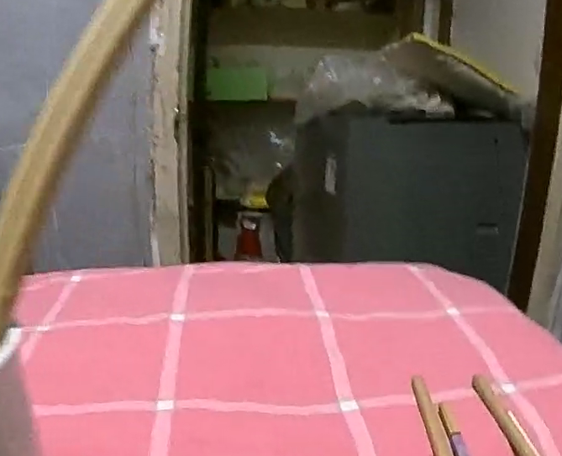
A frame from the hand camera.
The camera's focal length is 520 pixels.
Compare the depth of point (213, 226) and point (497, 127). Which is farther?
point (213, 226)
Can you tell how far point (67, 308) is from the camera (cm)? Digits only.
39.0
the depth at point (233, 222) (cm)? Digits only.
199.0
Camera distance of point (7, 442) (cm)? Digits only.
10.0
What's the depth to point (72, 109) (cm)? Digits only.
11.6
